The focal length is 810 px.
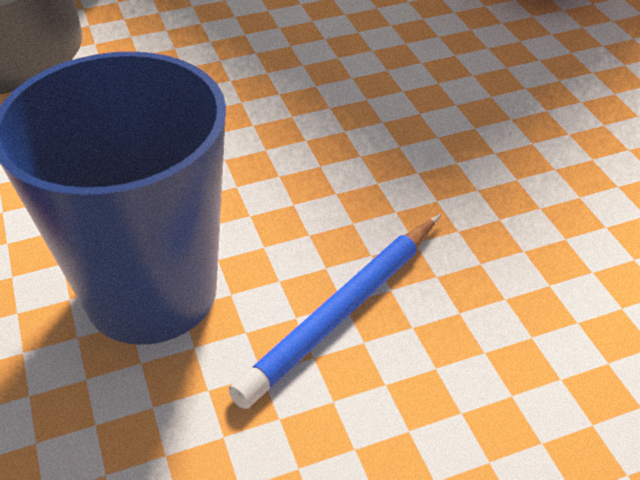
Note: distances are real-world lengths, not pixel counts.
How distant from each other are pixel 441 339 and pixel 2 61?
0.874 ft

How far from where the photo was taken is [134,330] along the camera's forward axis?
302 mm

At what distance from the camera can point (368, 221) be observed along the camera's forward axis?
0.358 meters

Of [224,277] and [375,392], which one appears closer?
[375,392]

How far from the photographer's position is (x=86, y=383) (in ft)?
0.981

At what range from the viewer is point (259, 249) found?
13.63 inches

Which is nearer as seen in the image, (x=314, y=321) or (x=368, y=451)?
(x=368, y=451)

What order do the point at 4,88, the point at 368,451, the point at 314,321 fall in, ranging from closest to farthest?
1. the point at 368,451
2. the point at 314,321
3. the point at 4,88

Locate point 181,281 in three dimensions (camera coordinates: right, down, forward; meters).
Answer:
(-0.049, 0.015, 0.288)

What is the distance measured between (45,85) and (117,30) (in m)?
0.199

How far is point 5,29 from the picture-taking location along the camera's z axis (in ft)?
1.323

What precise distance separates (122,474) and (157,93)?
136mm

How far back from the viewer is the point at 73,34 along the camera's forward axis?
44.5 cm

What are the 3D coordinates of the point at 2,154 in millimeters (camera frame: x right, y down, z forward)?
(-99, -27, 252)

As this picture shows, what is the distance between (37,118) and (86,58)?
0.091 feet

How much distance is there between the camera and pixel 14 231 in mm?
354

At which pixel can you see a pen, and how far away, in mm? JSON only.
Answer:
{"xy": [326, 317], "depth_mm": 308}

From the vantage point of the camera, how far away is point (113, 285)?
27.8 cm
